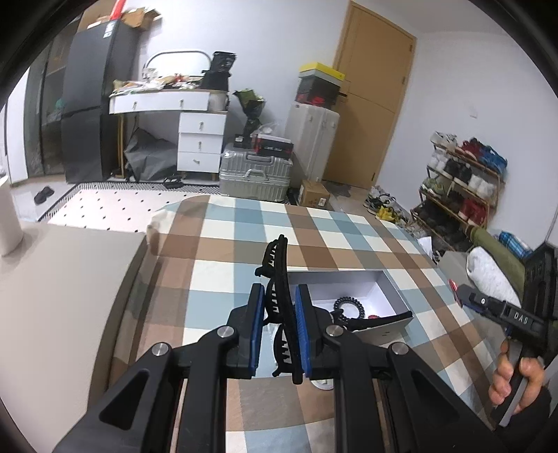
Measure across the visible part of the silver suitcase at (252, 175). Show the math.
Physical size ≈ 48.4 cm
Endpoints: (220, 168), (289, 183)
Size in the image = √((289 − 220)² + (183 − 168)²) = 71 px
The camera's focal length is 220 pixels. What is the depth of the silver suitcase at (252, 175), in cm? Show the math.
Depth = focal length × physical size ÷ size in the image = 220 × 48.4 ÷ 71 = 150.0 cm
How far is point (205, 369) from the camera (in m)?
0.058
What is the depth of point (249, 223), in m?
0.460
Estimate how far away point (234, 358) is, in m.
0.070
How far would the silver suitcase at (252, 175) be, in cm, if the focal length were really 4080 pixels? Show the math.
Depth = focal length × physical size ÷ size in the image = 4080 × 48.4 ÷ 71 = 2781.3 cm
